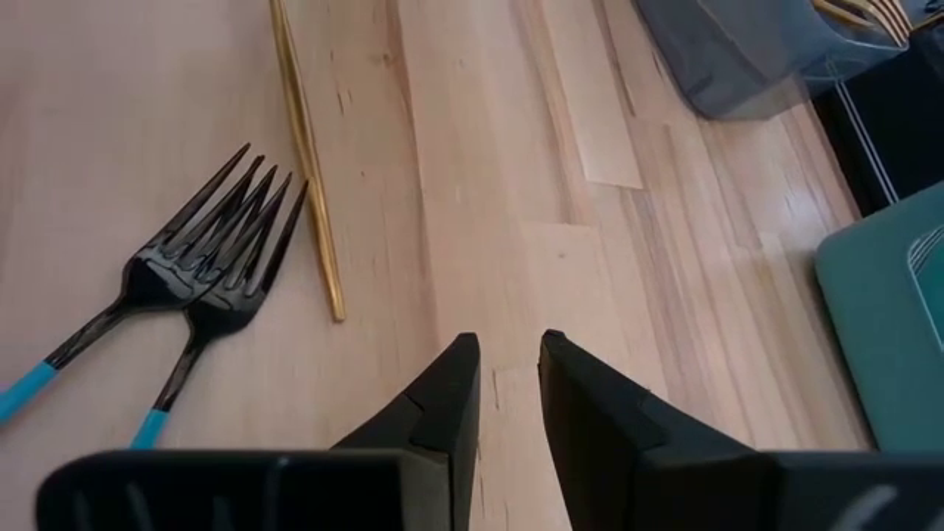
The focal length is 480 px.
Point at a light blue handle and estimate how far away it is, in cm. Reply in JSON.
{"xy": [37, 375], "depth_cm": 11.7}
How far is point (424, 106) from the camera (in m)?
0.213
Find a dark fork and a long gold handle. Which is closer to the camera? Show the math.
Dark fork: pixel (221, 311), depth ≈ 14.4 cm
Long gold handle: pixel (292, 87), depth ≈ 18.6 cm
Compare the depths: 14.4 < 18.6
Closer to the camera: dark fork
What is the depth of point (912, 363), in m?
0.254
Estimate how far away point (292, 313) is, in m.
0.157
